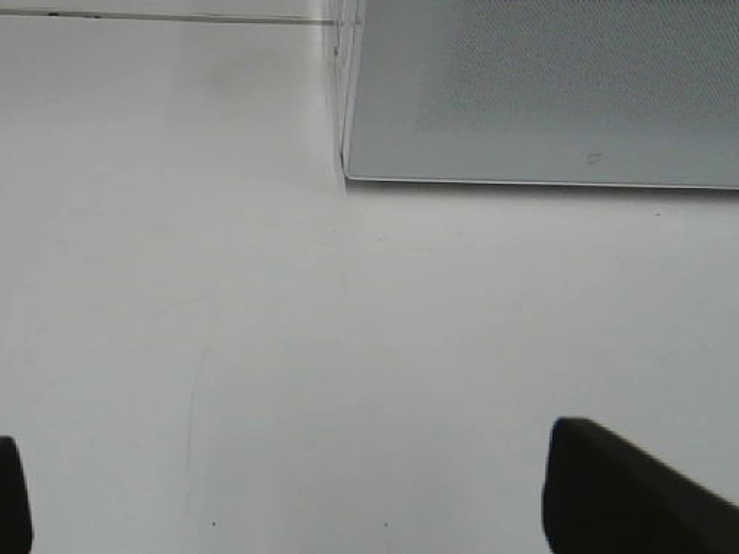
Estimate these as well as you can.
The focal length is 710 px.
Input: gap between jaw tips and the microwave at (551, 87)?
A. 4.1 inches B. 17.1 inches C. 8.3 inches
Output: B. 17.1 inches
